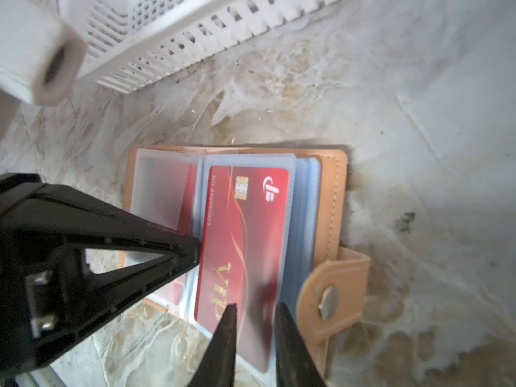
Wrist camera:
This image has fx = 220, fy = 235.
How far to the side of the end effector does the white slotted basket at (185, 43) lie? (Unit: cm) Left: 4.1 centimeters
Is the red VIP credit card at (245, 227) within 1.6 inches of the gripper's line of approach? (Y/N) Y
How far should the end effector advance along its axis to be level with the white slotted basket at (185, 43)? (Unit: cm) 8.0 centimeters
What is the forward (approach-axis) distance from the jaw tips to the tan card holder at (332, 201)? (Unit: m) 0.023 meters
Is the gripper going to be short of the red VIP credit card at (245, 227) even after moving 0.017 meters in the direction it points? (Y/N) Y
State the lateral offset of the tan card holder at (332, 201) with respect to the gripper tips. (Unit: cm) Right: 3.3 centimeters
